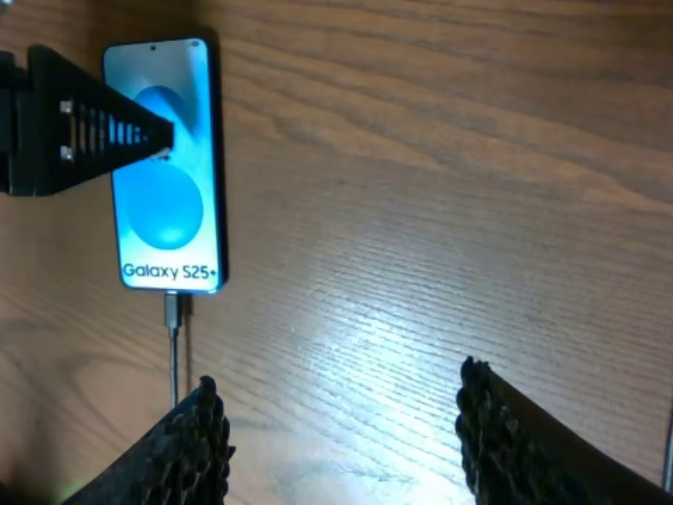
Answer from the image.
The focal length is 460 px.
Must the end effector translate rightward to align with the phone at pixel (160,72)?

No

Report the distance the phone at pixel (160,72) lies ahead of the fingertips along the gripper's heading. I need it in mm. No need to be exact.

About 223 millimeters, forward only.

